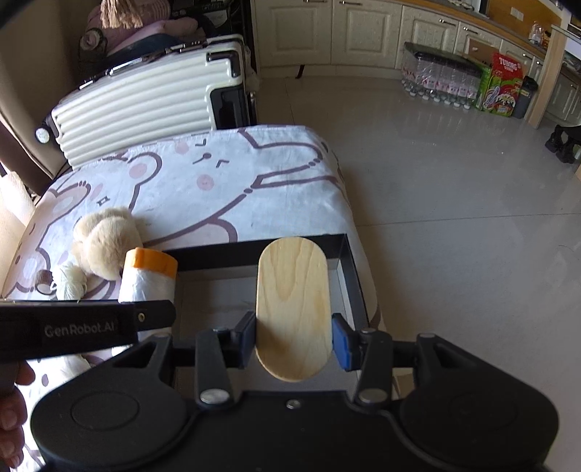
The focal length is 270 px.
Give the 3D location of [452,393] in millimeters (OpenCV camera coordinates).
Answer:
(39, 35, 51)

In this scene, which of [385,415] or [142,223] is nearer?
[385,415]

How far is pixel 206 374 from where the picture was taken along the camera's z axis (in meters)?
0.065

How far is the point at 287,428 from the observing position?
4.7cm

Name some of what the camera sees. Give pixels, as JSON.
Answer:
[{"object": "film roll", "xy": [149, 280]}, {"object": "black box", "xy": [341, 276]}, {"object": "oval wooden block", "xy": [293, 309]}]

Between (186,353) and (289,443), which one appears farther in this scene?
(186,353)

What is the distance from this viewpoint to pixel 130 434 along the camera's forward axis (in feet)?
0.122

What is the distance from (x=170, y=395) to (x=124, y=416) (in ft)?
0.044

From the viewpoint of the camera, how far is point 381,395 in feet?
0.182

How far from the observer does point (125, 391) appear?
5.0 centimetres

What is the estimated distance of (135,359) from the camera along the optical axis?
7.3 centimetres

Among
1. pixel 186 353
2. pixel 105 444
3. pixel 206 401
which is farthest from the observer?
pixel 186 353

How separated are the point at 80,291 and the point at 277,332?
303 mm

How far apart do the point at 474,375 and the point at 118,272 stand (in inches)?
12.96

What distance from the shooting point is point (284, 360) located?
12.1 cm

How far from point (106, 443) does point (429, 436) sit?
0.064 metres

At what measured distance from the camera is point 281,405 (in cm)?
5.5

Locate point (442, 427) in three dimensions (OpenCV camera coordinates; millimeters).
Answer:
(31, 36, 41)
